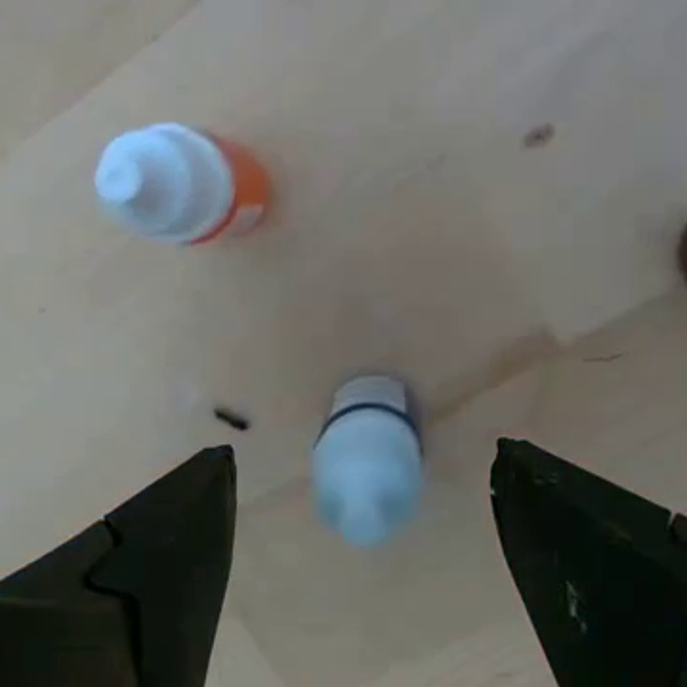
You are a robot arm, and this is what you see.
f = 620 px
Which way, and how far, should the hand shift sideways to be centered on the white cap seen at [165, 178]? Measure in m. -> 0.028 to the left
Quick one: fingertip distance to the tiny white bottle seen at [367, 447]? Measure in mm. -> 18
